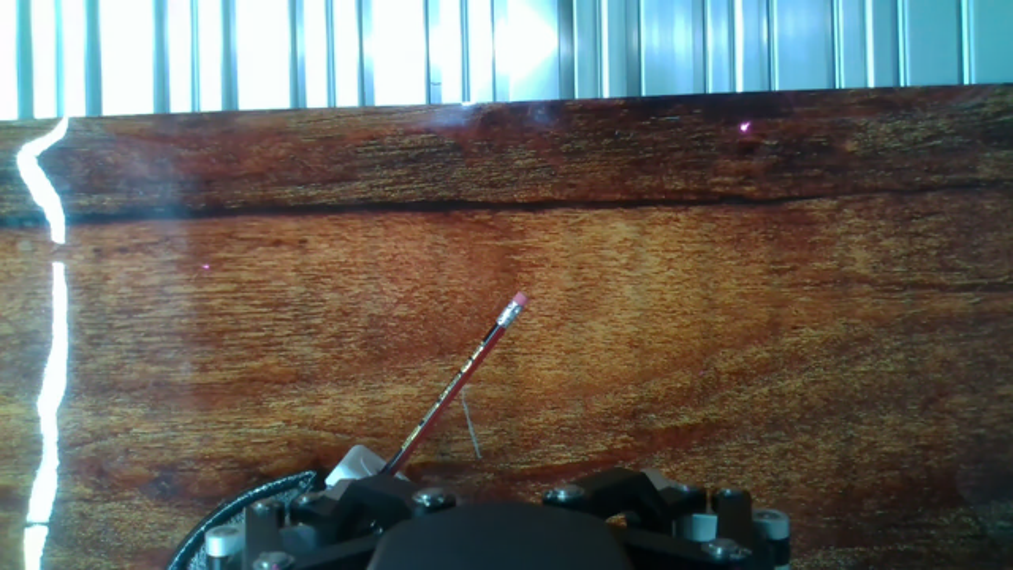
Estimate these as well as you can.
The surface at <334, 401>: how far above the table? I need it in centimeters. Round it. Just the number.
0
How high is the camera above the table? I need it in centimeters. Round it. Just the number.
42
